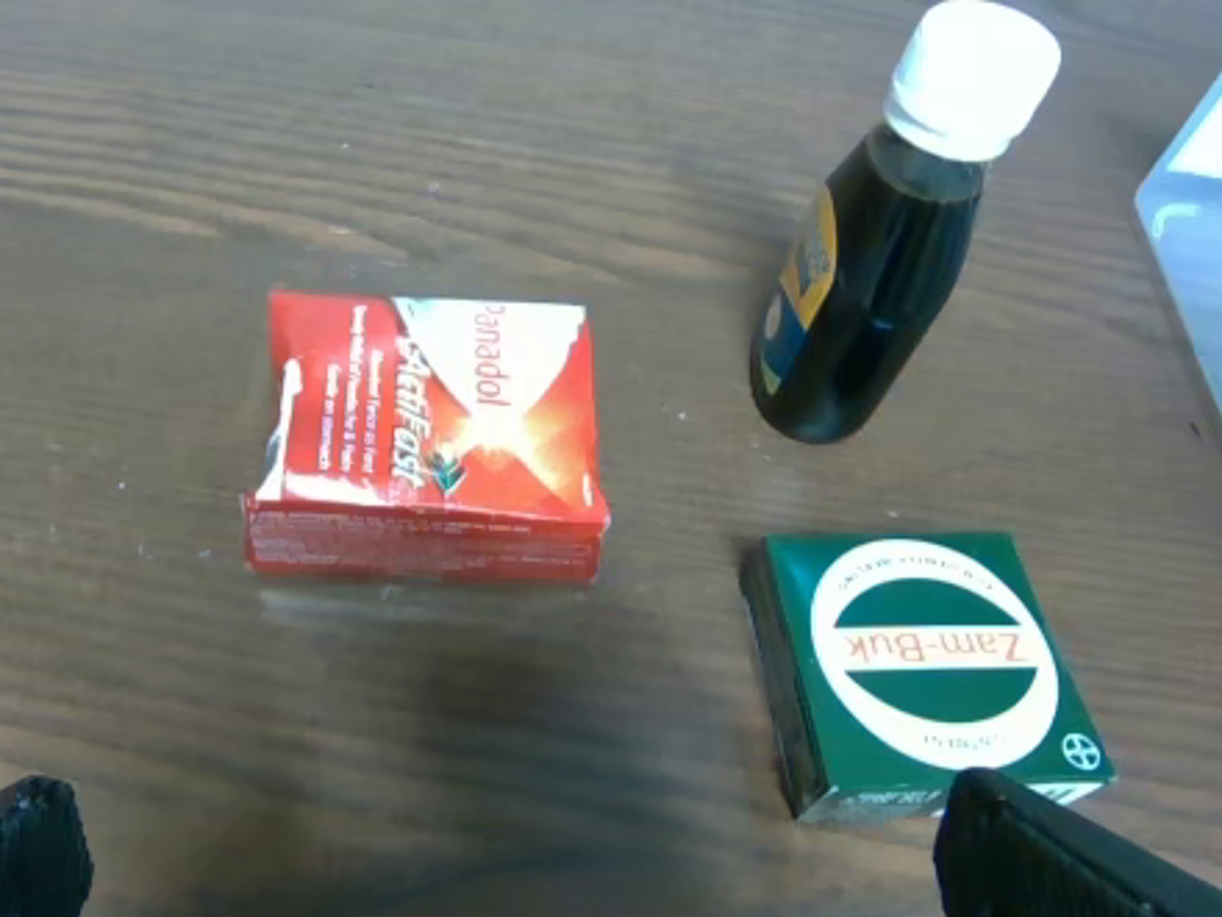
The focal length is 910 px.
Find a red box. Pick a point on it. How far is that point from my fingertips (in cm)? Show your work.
Where the fingertips would meet: pixel (480, 821), depth ≈ 9.5 cm
Red box: pixel (431, 482), depth ≈ 20.9 cm
Forward = object depth - fingertip depth = 20.9 - 9.5 = 11.4 cm
Right of the fingertips ≈ -1.2 cm
Down from the fingertips ≈ -3.8 cm
Distance = √(forward² + right² + down²) = √(11.4² + (-1.2)² + (-3.8)²) = 12.1 cm
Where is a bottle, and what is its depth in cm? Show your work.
Position in the image: (867, 276)
Edge pixels: (825, 186), (965, 253)
Apparent size = √((965 - 825)² + (253 - 186)²) = 155 px
Physical size ≈ 3.7 cm
Distance = focal length · physical size / apparent size = 910 · 3.7 / 155 = 21.7 cm
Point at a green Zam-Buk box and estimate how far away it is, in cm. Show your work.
Position in the image: (917, 679)
Edge pixels: (768, 683), (1056, 657)
Apparent size = √((1056 - 768)² + (683 - 657)²) = 289 px
Physical size ≈ 6.4 cm
Distance = focal length · physical size / apparent size = 910 · 6.4 / 289 = 20.2 cm
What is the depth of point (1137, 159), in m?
0.370
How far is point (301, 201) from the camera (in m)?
0.310
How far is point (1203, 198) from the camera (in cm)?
30.5
